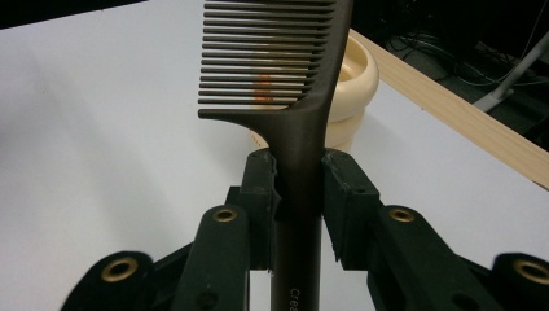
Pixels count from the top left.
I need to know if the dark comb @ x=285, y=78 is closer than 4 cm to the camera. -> Nope
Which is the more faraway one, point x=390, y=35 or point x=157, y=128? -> point x=390, y=35
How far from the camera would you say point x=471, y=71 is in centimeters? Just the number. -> 157.1
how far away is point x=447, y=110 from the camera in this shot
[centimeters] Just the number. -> 37.4
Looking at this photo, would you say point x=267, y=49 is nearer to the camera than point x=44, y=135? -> Yep
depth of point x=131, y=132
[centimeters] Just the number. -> 28.0
